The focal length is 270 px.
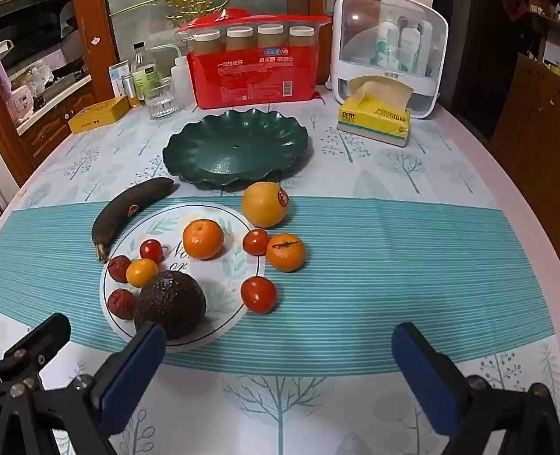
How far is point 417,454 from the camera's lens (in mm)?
145

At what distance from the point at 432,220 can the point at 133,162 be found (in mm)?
509

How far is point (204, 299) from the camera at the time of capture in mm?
225

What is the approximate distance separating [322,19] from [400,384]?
651 millimetres

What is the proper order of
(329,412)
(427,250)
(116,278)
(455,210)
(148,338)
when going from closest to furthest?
(148,338)
(329,412)
(116,278)
(427,250)
(455,210)

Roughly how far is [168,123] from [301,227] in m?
0.43

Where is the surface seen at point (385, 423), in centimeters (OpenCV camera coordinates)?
(9.1, 16.3, 17.0)

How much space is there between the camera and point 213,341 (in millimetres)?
228

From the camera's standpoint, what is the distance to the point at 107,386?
0.193ft

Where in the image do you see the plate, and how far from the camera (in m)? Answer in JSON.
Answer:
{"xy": [242, 224], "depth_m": 0.327}

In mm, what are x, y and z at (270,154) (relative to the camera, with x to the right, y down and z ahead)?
(-14, -117, 421)

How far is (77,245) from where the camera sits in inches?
12.22

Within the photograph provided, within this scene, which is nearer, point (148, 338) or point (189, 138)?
point (148, 338)

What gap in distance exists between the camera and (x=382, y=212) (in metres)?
0.34

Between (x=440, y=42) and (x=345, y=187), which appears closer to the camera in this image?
(x=345, y=187)

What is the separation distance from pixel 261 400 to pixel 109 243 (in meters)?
0.28

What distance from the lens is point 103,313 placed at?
0.24m

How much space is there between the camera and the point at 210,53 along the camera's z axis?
46.7cm
